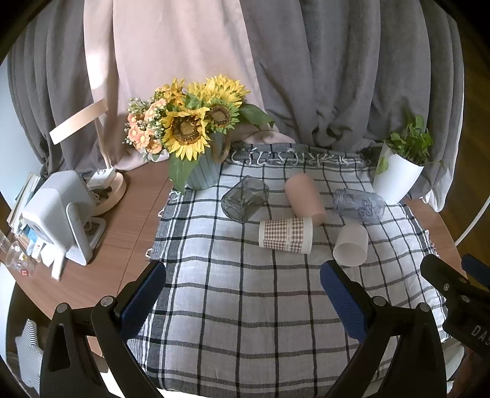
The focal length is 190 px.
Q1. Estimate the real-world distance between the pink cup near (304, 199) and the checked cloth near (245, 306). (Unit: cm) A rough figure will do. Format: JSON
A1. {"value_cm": 23}

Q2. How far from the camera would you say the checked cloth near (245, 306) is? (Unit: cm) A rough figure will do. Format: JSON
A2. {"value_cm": 28}

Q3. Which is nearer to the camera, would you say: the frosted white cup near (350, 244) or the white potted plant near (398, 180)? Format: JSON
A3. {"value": "frosted white cup"}

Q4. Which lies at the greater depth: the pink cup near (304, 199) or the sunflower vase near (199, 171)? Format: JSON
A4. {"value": "sunflower vase"}

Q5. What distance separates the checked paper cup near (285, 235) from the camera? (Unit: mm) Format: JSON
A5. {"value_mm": 311}

